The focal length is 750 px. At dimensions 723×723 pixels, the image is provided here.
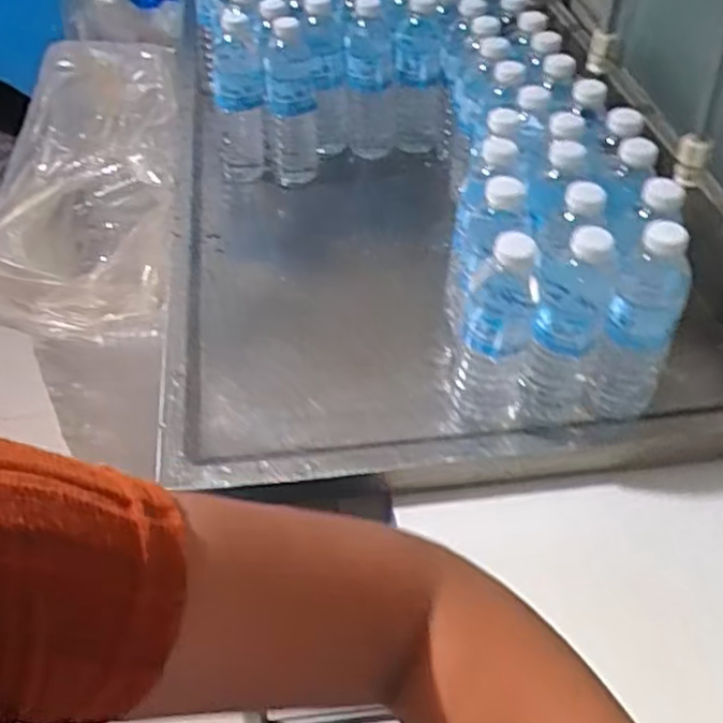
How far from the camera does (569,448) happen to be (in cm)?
71.2

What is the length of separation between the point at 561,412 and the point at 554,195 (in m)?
0.21

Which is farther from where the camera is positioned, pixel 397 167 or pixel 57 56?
pixel 57 56

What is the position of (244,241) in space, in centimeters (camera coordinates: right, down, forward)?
(-16.6, -16.9, 106.6)

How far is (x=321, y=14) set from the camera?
3.445 ft

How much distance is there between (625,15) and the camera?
1.22m

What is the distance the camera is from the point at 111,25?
5.996 feet

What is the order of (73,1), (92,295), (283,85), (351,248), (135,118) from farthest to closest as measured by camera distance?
1. (73,1)
2. (135,118)
3. (92,295)
4. (351,248)
5. (283,85)

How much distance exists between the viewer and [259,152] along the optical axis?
1.07m

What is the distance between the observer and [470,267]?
0.67 m

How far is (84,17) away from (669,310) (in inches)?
70.50

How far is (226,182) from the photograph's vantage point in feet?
3.51

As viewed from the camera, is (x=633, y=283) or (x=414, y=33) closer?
(x=633, y=283)

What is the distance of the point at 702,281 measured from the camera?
0.83 meters

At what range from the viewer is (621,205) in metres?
0.67

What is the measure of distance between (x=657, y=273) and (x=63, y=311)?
89.4 centimetres

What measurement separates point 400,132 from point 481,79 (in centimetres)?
19.6

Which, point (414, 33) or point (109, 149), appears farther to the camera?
point (109, 149)

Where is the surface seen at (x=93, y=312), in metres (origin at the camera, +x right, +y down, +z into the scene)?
(-0.414, -0.075, 1.164)

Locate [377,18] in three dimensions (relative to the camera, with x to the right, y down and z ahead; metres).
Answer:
(0.021, -0.461, 1.014)

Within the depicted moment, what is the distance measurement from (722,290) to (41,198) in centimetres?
113.7

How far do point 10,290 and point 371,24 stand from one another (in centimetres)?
69.6

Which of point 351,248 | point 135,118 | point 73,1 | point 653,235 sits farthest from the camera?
point 73,1
